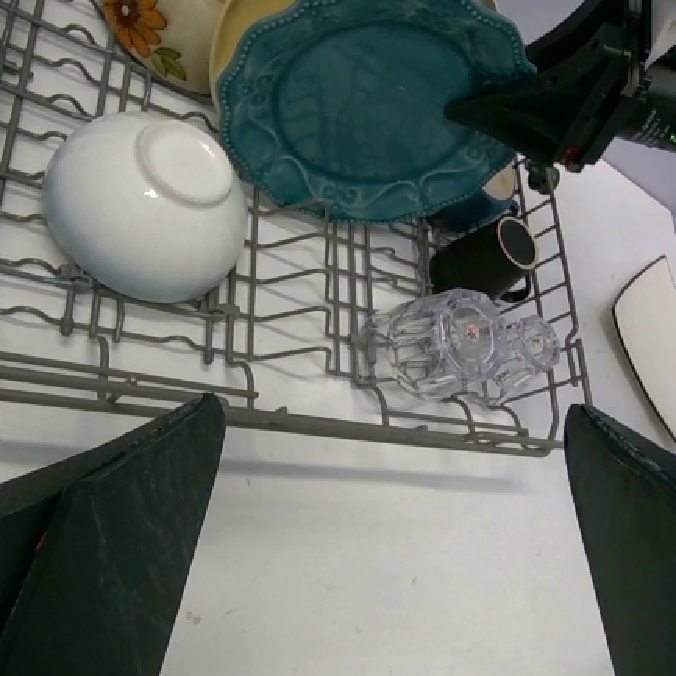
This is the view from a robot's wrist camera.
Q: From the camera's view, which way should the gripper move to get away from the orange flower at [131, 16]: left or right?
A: right
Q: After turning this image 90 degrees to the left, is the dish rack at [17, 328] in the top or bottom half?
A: bottom
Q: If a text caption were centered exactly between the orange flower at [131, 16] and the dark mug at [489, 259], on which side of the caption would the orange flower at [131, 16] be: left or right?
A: left
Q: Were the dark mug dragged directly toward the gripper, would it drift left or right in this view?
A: left
